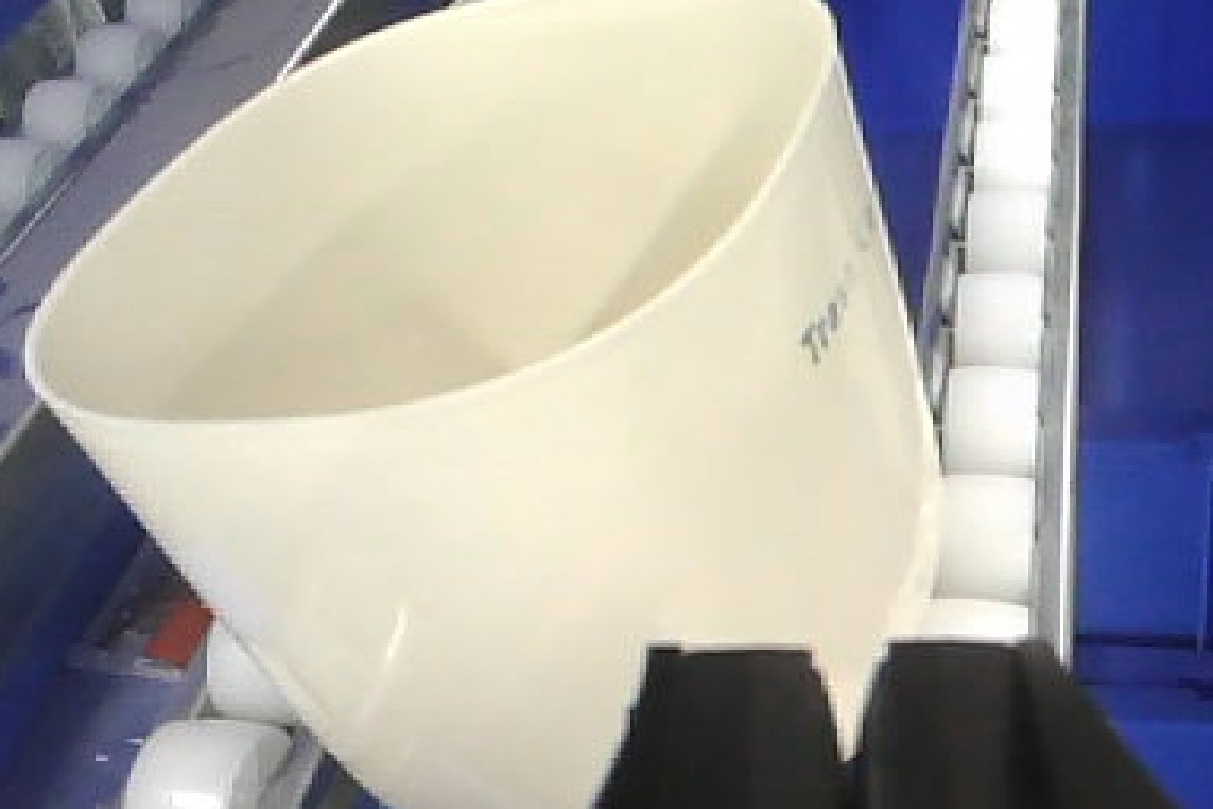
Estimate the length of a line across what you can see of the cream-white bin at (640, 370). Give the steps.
Real span ≈ 12.7 cm
Edges: (172, 558), (893, 270)
Span in pixels = √((893 − 172)² + (558 − 270)²) = 776 px
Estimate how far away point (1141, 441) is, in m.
0.635
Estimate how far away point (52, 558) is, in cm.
35.8
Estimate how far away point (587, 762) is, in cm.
25.9
